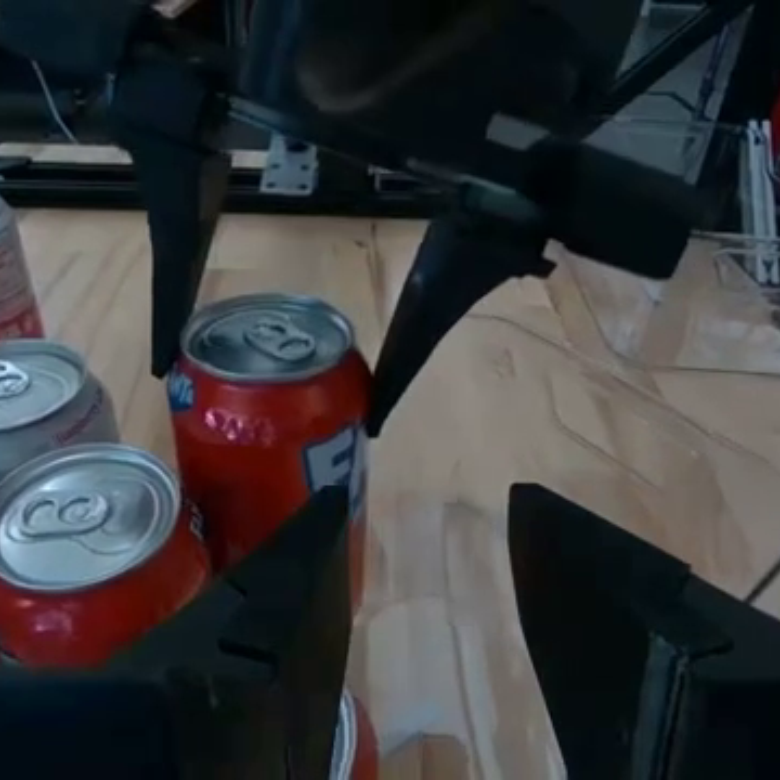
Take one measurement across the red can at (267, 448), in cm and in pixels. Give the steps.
Real size ≈ 5.9 cm
Edge pixels: (176, 446), (365, 451)
Size in pixels = sqrt((365 - 176)^2 + (451 - 446)^2) = 189 px
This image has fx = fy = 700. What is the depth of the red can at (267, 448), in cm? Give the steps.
Depth = focal length * real size / size in pixels = 700 * 5.9 / 189 = 21.9 cm
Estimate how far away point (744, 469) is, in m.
0.41
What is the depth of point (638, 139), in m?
0.69
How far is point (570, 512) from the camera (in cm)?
9.2
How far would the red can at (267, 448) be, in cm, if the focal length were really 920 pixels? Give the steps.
Depth = focal length * real size / size in pixels = 920 * 5.9 / 189 = 28.7 cm
